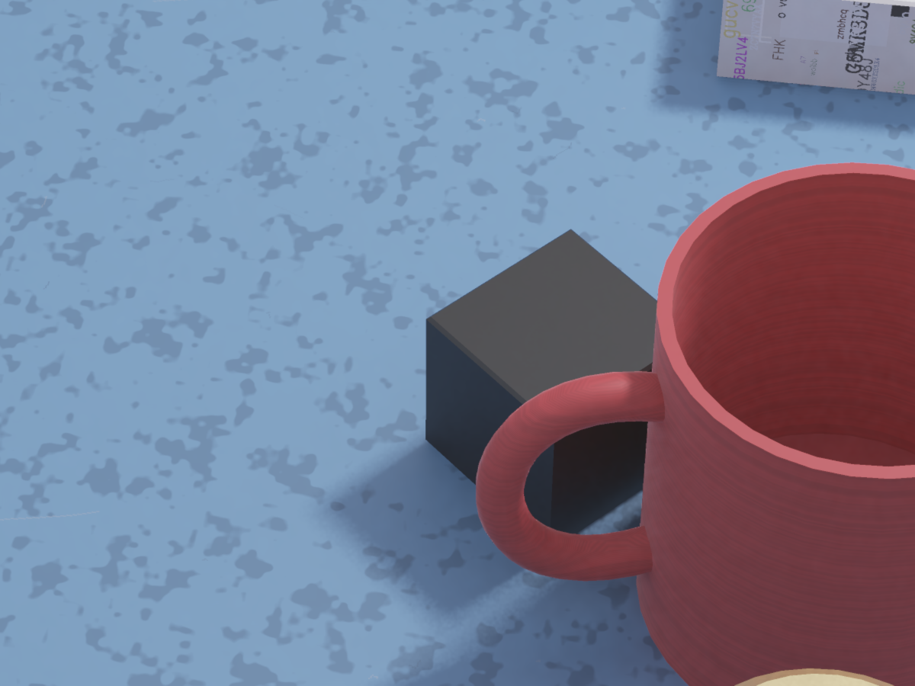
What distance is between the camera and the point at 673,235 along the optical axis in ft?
2.641

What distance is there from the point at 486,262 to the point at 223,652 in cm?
12.7

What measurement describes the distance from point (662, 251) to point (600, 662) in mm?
122

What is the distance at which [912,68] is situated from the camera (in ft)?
2.723

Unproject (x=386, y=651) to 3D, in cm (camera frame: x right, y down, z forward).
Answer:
(-1.5, 6.6, 72.3)

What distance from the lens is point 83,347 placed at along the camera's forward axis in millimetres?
780

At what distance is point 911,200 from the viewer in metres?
0.700

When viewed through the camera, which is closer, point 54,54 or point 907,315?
point 907,315

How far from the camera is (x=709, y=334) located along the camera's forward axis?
716 mm

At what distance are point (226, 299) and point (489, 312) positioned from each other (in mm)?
85

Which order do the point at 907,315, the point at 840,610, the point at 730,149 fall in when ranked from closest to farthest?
the point at 840,610, the point at 907,315, the point at 730,149

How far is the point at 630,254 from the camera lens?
31.52 inches

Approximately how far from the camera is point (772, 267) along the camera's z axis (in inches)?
28.10

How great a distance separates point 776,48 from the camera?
0.831m

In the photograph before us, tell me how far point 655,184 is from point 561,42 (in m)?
0.054

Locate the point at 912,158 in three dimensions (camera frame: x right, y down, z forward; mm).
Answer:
(110, -45, 822)

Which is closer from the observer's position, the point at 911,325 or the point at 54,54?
the point at 911,325
